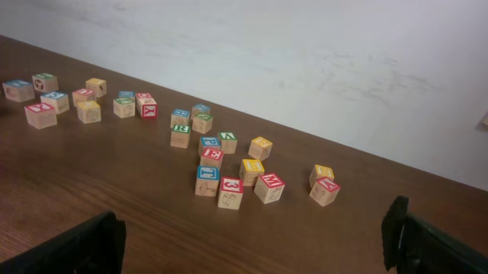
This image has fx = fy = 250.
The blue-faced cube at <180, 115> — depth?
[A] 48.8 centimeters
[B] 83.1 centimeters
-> [A] 48.8 centimeters
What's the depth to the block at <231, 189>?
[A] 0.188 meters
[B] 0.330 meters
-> [B] 0.330 meters
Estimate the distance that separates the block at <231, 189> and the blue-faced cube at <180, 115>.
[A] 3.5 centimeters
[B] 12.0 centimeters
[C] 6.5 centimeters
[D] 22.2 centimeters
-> [D] 22.2 centimeters
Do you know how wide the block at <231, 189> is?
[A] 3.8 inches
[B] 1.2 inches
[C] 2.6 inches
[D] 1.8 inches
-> [B] 1.2 inches
